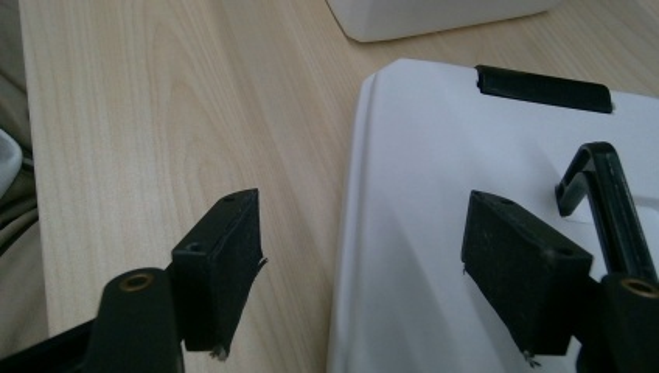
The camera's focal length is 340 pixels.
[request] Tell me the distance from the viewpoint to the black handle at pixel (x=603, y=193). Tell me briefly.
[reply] Looks like 10.1 centimeters.
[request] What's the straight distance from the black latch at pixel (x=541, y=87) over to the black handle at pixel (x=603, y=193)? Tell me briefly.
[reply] Roughly 8.3 centimeters.
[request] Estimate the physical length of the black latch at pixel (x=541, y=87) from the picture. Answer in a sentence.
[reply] It's about 6.6 centimeters long.
